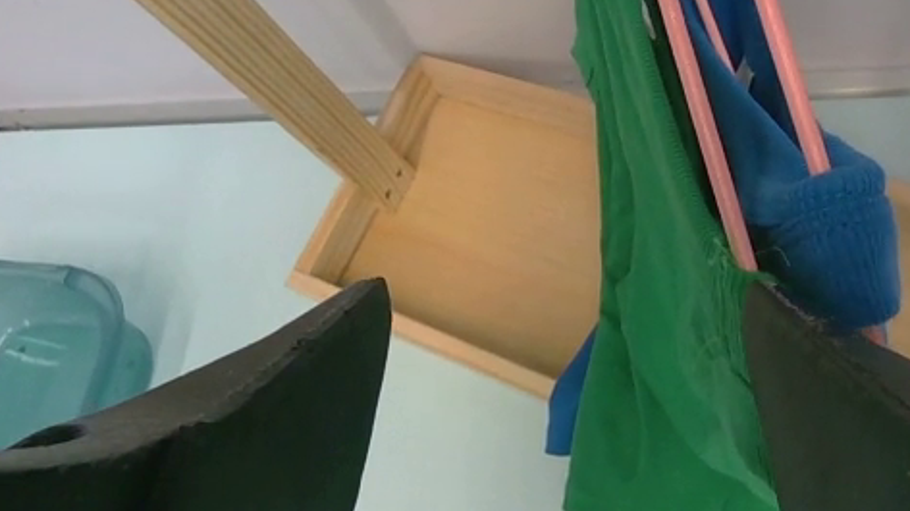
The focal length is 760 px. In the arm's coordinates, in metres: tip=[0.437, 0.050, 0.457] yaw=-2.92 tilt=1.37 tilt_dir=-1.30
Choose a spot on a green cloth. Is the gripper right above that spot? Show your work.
Green cloth: pixel (669, 461)
Going straight down, the gripper lands at: (699, 480)
Offset right in the image: about -0.017 m
Offset up in the image: about 0.011 m
Image right, in the arm's axes = (cos(yaw), sin(yaw)) = (cos(-2.92), sin(-2.92)) = (-0.976, -0.220)
Image up, in the arm's axes = (-sin(yaw), cos(yaw)) = (0.220, -0.976)
Move = offset right * image right + offset up * image up = -0.017 * (-0.976, -0.220) + 0.011 * (0.220, -0.976) = (0.019, -0.007) m
Target = tip + move = (0.437, 0.050) + (0.019, -0.007) = (0.456, 0.043) m
Distance to move = sqrt(0.019^2 + (-0.007)^2) = 0.02025 m
Lined up (within 0.02 m)? 0.02025 >= 0.02, so no
